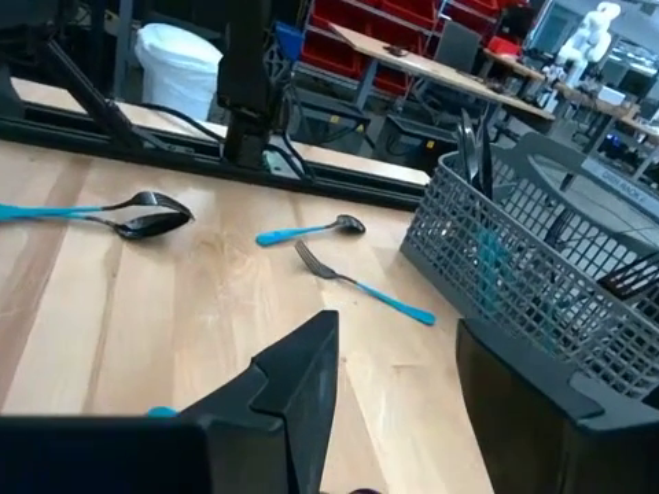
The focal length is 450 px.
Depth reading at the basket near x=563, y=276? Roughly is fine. 40 centimetres
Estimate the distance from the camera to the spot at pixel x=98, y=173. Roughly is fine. 51 centimetres
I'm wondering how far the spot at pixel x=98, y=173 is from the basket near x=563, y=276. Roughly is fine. 50 centimetres
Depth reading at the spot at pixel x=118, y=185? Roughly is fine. 50 centimetres
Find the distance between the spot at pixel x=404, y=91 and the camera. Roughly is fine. 356 centimetres
